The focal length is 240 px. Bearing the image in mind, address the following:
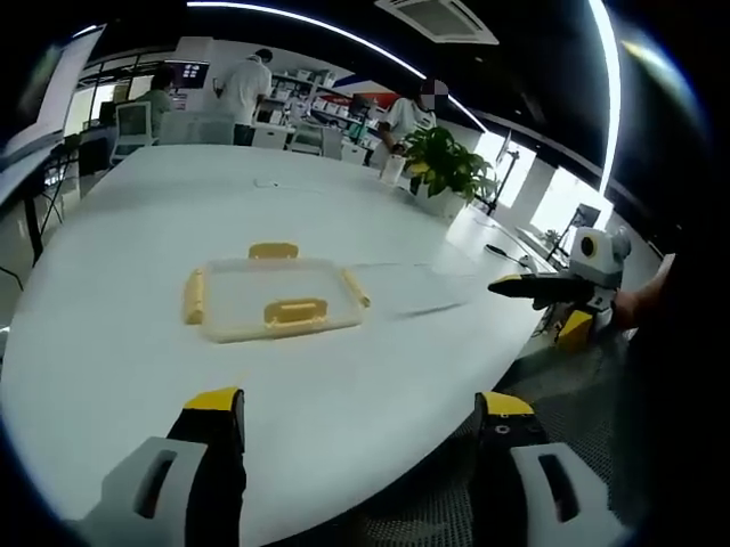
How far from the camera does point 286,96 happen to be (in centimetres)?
397.4

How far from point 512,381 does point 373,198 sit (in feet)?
2.06

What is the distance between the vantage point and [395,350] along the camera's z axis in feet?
0.83

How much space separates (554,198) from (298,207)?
5.88 metres

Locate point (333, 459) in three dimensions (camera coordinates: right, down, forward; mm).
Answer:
(-20, 129, 140)

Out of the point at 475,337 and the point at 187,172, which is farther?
the point at 187,172

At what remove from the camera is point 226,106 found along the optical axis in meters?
1.76

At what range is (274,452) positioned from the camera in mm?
129

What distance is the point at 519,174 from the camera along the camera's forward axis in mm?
4411

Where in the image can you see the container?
[272,299]

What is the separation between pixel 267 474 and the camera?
0.374ft

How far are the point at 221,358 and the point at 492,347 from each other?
0.35m

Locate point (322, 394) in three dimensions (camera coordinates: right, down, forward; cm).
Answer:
(-3.3, 9.3, 18.3)

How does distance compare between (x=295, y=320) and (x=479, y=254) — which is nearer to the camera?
(x=295, y=320)

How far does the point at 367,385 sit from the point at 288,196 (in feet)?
1.47

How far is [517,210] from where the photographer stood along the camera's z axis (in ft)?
15.13

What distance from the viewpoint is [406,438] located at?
172mm

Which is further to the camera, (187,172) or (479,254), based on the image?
(479,254)
